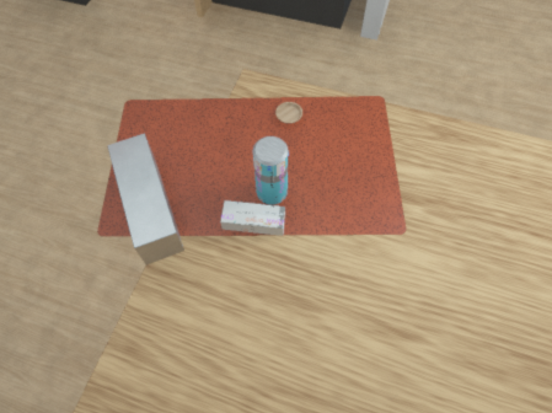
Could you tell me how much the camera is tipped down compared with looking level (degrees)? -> 63°
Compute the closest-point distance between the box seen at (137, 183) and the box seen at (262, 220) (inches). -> 2.7 in
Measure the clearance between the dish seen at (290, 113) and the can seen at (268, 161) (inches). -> 4.8 in
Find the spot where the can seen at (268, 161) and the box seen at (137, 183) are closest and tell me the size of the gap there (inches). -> 5.7 in
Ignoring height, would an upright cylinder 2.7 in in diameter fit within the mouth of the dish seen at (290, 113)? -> No
